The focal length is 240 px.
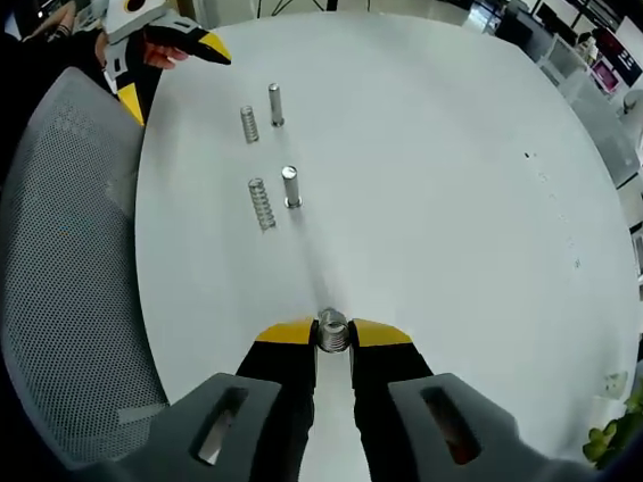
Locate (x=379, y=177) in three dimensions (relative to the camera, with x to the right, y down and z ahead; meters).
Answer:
(0.066, -0.071, 0.261)

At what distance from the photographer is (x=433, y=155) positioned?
28.4cm

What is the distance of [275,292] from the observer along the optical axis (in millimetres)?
209

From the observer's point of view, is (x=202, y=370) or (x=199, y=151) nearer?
(x=202, y=370)

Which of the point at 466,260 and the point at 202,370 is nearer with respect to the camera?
the point at 202,370

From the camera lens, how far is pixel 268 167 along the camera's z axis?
0.830 feet

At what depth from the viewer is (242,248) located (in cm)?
22.0

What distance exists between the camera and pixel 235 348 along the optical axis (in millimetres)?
188

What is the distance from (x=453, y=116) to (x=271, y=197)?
331 mm

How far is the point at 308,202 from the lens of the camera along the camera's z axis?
0.242 metres

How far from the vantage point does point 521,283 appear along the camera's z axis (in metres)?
0.231

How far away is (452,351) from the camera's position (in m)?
0.199

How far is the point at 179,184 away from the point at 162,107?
179 millimetres

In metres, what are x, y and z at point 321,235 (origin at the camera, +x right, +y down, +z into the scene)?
(0.000, -0.005, 0.231)

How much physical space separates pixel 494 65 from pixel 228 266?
0.828 meters

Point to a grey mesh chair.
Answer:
[76, 292]

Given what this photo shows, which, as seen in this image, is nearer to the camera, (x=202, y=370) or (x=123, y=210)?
(x=202, y=370)

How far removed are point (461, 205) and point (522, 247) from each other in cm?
12.2
